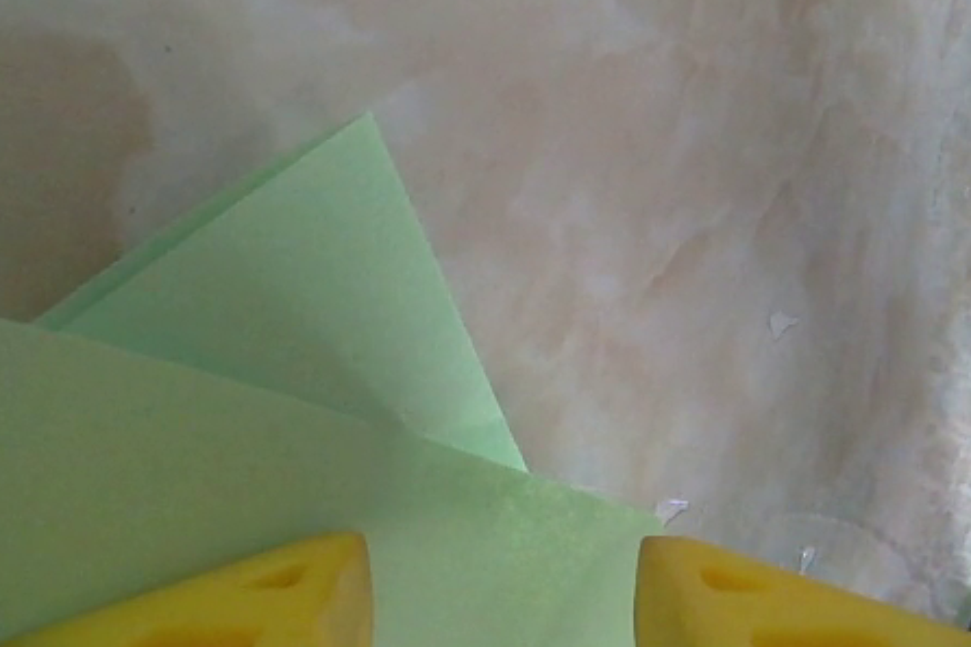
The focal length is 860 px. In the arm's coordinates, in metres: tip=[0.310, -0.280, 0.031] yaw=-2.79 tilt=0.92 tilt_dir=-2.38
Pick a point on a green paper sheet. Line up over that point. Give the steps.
Green paper sheet: at (18, 475)
Where the gripper would land: (442, 552)
Error right in the image ≈ -0.044 m
Error up in the image ≈ 0.022 m
Image right, in the arm's axes = (cos(yaw), sin(yaw)) = (cos(-2.79), sin(-2.79)) = (-0.939, -0.344)
Image up, in the arm's axes = (-sin(yaw), cos(yaw)) = (0.344, -0.939)
Move = error right * image right + error up * image up = -0.044 * (-0.939, -0.344) + 0.022 * (0.344, -0.939) = (0.049, -0.006) m
New position = tip + move = (0.310, -0.280) + (0.049, -0.006) = (0.359, -0.286) m
Distance to move = sqrt(0.049^2 + (-0.006)^2) = 0.049 m
Lined up already (within 0.02 m)? 0.049 >= 0.02, so no
